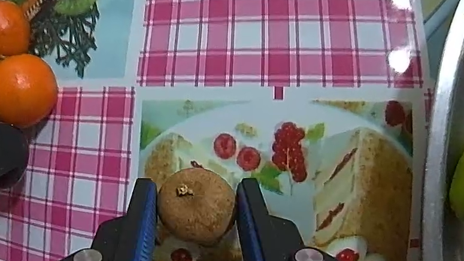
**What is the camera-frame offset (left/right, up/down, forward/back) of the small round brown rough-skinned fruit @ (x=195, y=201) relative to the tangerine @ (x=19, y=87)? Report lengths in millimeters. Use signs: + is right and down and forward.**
[73, 36, -32]

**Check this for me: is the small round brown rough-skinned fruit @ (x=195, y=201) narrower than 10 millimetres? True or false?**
false

